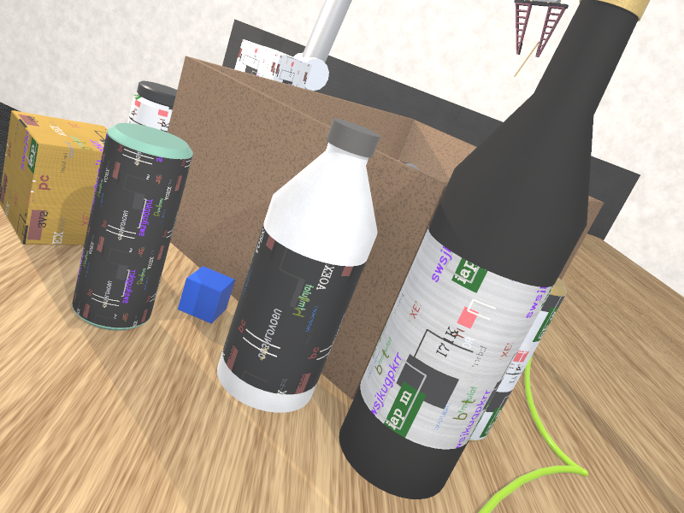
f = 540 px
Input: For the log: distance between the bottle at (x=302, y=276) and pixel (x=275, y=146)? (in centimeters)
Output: roughly 15.5 centimeters
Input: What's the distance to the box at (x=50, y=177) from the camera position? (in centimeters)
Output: roughly 41.9 centimeters
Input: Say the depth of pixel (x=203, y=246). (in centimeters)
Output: roughly 49.6 centimeters
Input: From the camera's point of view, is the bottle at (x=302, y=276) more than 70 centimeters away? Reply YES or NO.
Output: NO
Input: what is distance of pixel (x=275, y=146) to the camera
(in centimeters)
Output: roughly 43.1 centimeters
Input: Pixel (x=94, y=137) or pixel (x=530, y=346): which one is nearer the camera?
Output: pixel (x=530, y=346)
